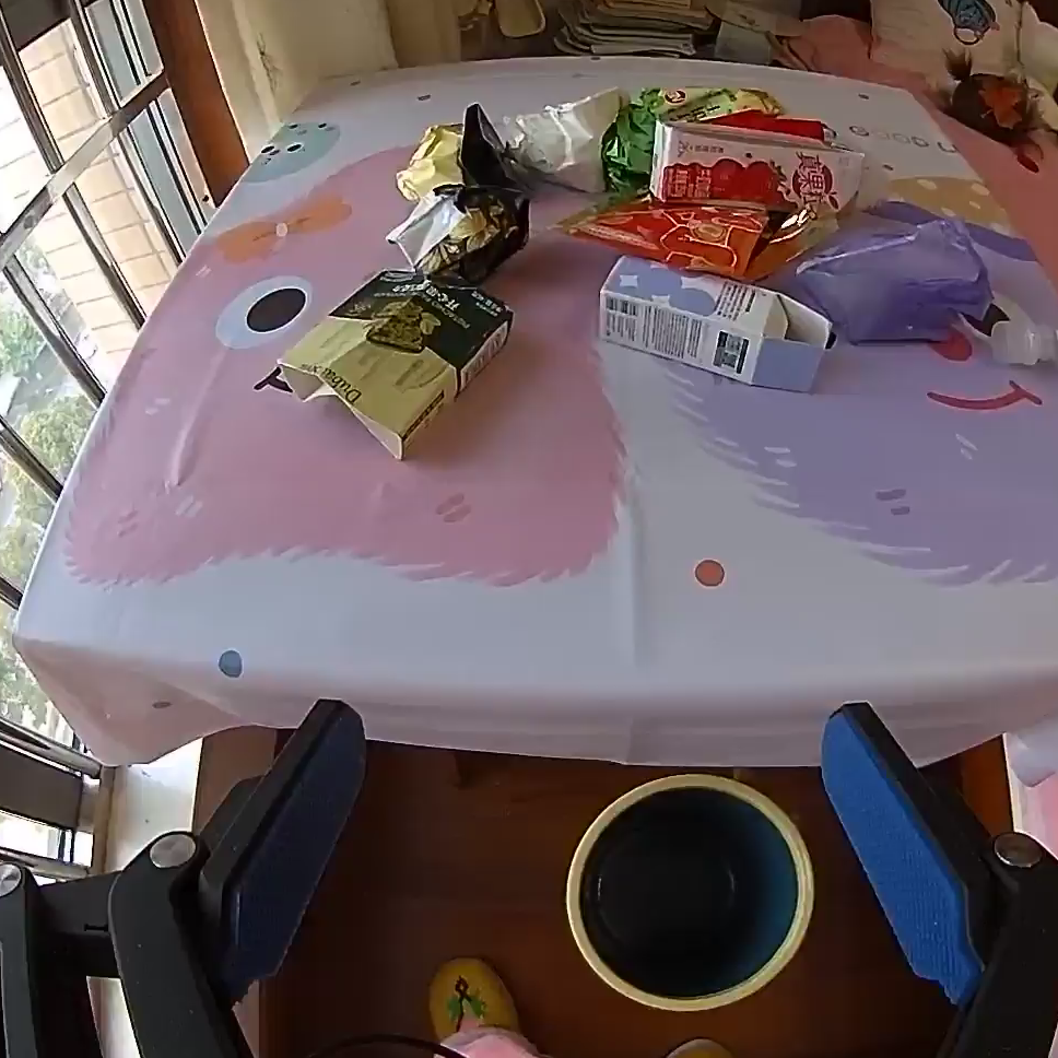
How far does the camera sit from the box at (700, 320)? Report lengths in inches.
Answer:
approx. 11.6in
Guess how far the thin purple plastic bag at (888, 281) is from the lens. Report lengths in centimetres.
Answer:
approx. 30.4cm
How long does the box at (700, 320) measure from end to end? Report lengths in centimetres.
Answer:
approx. 10.7cm
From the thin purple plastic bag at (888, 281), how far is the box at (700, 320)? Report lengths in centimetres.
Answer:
approx. 10.5cm
